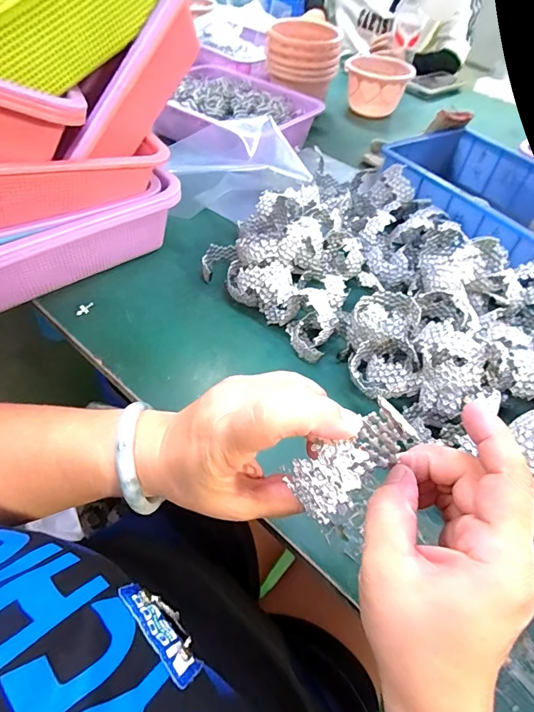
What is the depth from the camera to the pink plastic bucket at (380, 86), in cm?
90.5
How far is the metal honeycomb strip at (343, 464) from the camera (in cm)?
19.5
